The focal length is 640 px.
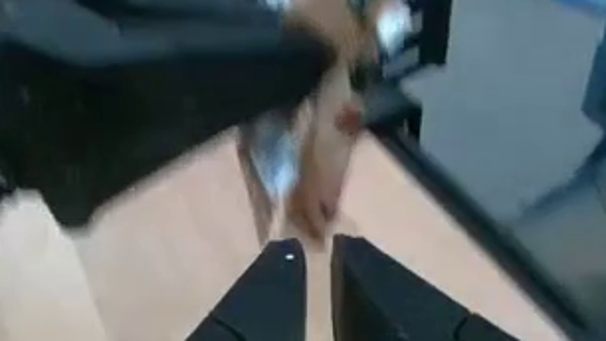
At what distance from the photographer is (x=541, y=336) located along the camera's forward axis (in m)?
0.298

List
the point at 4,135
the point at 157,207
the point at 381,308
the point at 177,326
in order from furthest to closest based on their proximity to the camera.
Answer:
the point at 157,207, the point at 177,326, the point at 4,135, the point at 381,308

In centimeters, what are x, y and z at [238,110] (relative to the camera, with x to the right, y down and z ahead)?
(-1.5, -1.4, 15.0)

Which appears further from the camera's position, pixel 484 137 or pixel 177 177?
pixel 484 137

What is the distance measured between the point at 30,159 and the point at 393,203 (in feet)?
0.796

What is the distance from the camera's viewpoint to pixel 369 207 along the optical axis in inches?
14.06

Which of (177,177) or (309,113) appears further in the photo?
(177,177)

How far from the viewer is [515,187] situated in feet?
4.541

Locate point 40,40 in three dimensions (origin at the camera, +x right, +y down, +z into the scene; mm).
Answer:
(-58, -28, 135)

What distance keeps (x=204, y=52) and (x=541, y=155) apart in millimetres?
1400

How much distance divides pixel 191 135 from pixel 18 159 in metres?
0.040

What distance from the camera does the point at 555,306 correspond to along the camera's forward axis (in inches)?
12.10

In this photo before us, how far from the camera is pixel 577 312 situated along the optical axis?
30.4 centimetres

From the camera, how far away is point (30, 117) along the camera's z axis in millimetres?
141

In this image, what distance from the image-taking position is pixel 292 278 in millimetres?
88

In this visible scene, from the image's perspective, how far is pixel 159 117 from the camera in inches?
5.90

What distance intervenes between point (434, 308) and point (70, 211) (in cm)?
10.6

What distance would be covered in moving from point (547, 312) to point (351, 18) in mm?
217

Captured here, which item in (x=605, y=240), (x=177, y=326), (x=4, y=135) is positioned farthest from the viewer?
(x=605, y=240)

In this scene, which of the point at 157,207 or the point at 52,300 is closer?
the point at 52,300

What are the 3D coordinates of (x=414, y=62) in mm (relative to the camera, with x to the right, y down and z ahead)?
(114, -112, 671)

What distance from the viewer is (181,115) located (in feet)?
0.491

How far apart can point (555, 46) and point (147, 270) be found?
1.570 m
